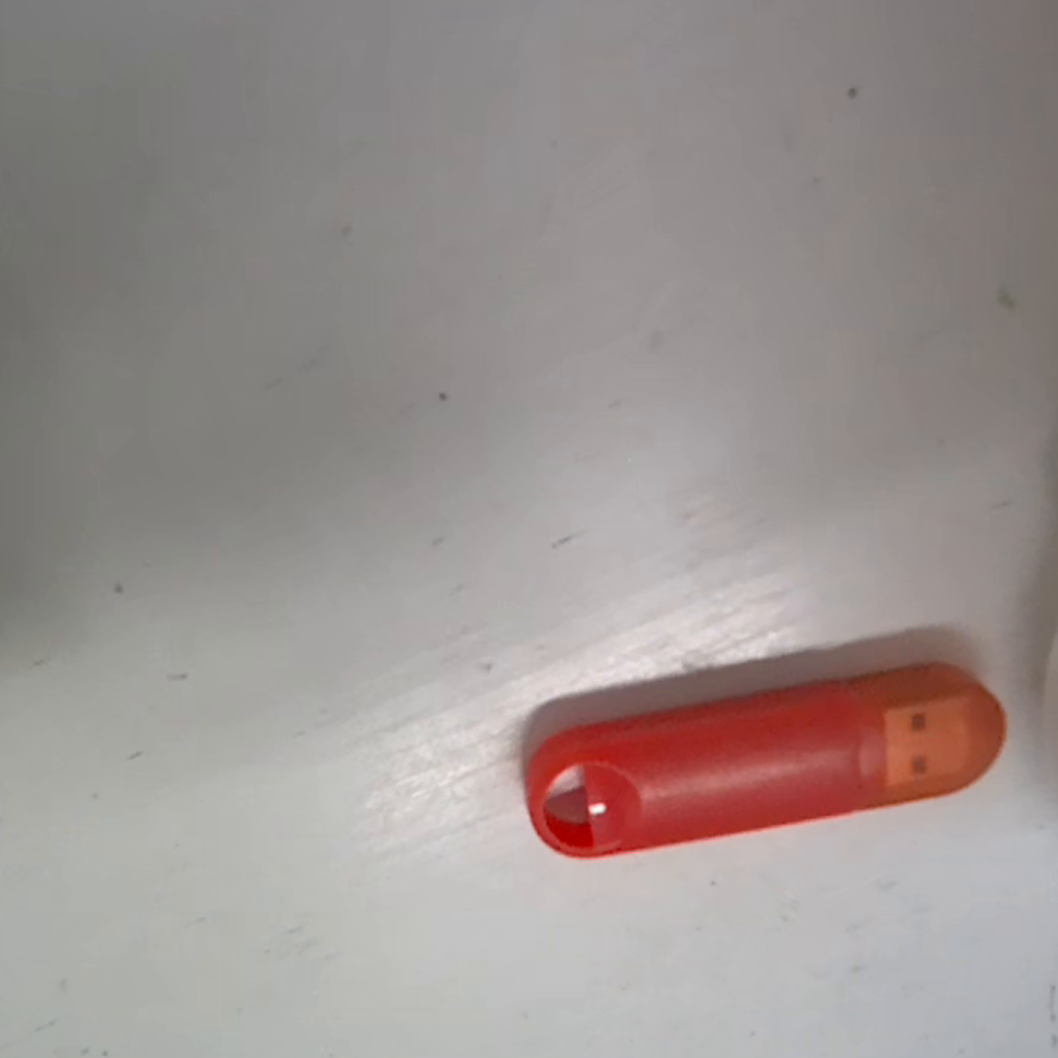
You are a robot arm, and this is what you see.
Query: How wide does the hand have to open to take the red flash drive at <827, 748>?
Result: approx. 17 mm
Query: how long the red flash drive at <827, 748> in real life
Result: approx. 64 mm
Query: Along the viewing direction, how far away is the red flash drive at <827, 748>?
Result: approx. 135 mm
